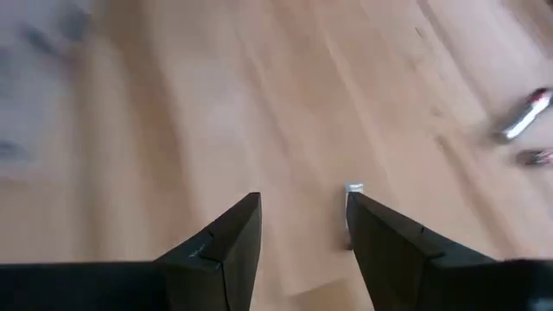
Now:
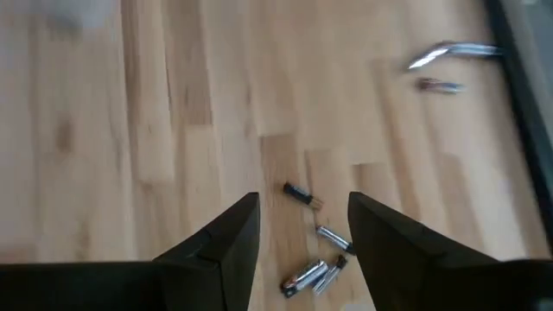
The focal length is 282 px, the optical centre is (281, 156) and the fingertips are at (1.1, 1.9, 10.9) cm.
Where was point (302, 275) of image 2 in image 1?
out of view
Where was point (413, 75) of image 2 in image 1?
[514, 147]
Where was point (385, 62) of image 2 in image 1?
[462, 134]
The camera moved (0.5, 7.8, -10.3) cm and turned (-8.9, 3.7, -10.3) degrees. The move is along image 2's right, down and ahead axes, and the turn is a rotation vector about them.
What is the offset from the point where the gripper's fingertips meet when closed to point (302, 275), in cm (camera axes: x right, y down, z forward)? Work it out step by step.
In image 1: out of view, so can't triangulate
Depth by eye: about 26.6 cm
Right of the camera = (x - centre x) * depth / focal length = (302 - 281) * 26.6 / 282 = 2.0 cm
Down from the camera = (y - centre y) * depth / focal length = (275 - 156) * 26.6 / 282 = 11.2 cm
Offset = (right, down, depth) - fingertips = (2.0, 11.2, 26.6) - (1.1, 1.9, 10.9) = (0.9, 9.3, 15.7) cm
Between the fingers? no
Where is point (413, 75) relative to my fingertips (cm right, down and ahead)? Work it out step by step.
In image 1: (514, 147)
Lens distortion: small
With the camera's turn undone = (514, 147) rotated by (8.9, -3.7, 10.3) degrees = (488, 143)
Parallax in x = 488 - 413 = 75 px
Pixels from centre = 488 - 281 = 207 px
Depth = (focal length * move right - pixels from centre * move ahead) / parallax = (282 * 0.5 - 207 * (-10.3)) / 75 = (141 - (-2132.1)) / 75 = 2273.1 / 75 = 30.3 cm
Right of the camera = (x - centre x) * depth / focal length = (413 - 281) * 30.3 / 282 = 14.2 cm
Down from the camera = (y - centre y) * depth / focal length = (75 - 156) * 30.3 / 282 = -8.7 cm
Offset = (right, down, depth) - fingertips = (14.2, -8.7, 30.3) - (1.1, 1.9, 10.9) = (13.1, -10.6, 19.4) cm
Between the fingers? no
